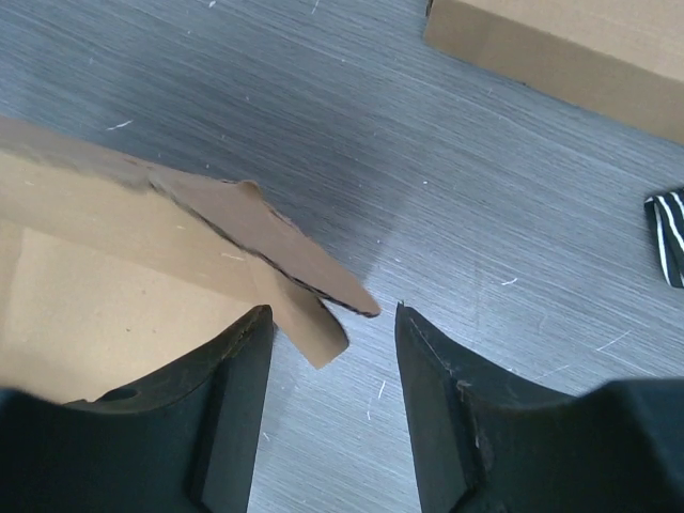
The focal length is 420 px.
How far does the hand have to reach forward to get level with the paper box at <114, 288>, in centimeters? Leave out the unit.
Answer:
13.7
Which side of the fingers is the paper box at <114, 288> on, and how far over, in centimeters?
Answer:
left 19.5
